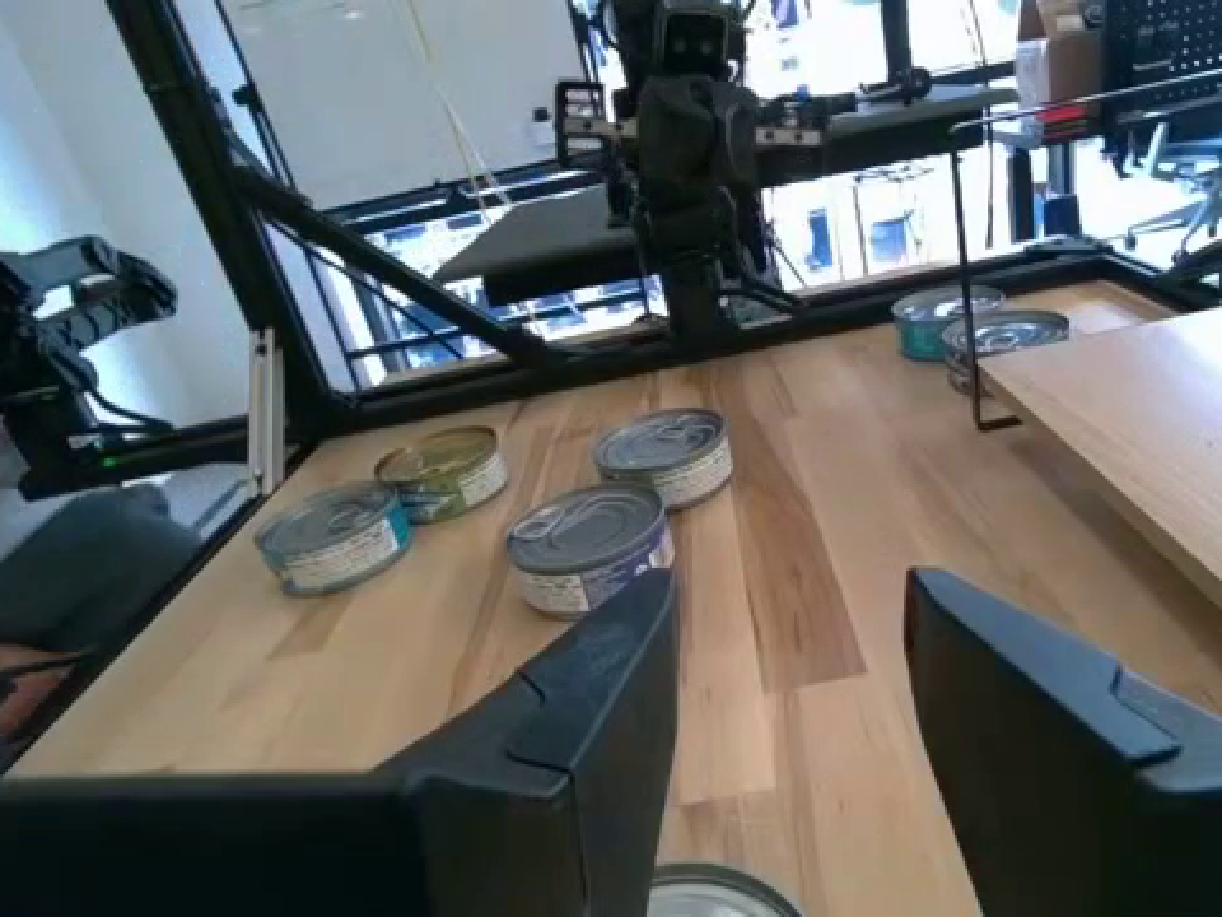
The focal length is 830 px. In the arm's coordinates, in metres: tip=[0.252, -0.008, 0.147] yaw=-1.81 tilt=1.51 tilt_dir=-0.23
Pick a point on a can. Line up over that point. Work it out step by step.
Can: at (589, 543)
Spot straight below the gripper: below the image
Gap right in the image ≈ -0.104 m
Gap up in the image ≈ 0.271 m
Image right, in the arm's axes = (cos(yaw), sin(yaw)) = (cos(-1.81), sin(-1.81)) = (-0.237, -0.972)
Image up, in the arm's axes = (-sin(yaw), cos(yaw)) = (0.972, -0.237)
Move = gap right × image right + gap up × image up = -0.104 × (-0.237, -0.972) + 0.271 × (0.972, -0.237) = (0.288, 0.037) m
New position = tip + move = (0.252, -0.008) + (0.288, 0.037) = (0.540, 0.029) m
Distance to move = √(0.288² + 0.037²) = 0.290 m
Lined up already (within 0.02 m)? 0.290 ≥ 0.02, so no
